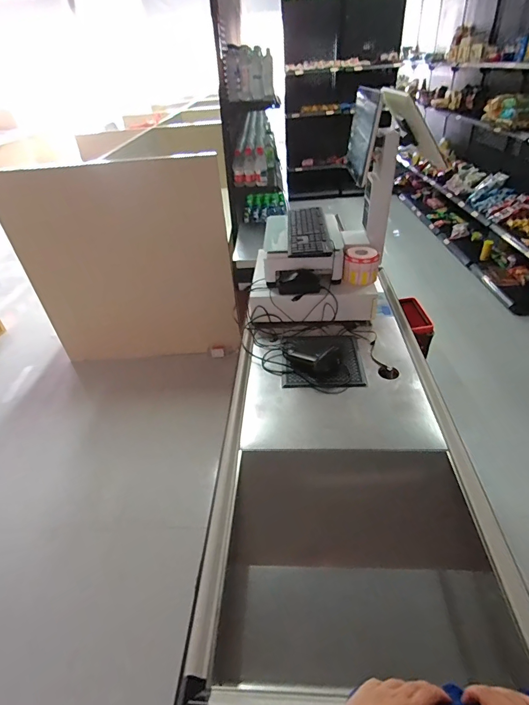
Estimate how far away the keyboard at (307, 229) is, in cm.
128.1
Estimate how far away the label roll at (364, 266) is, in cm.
126.6
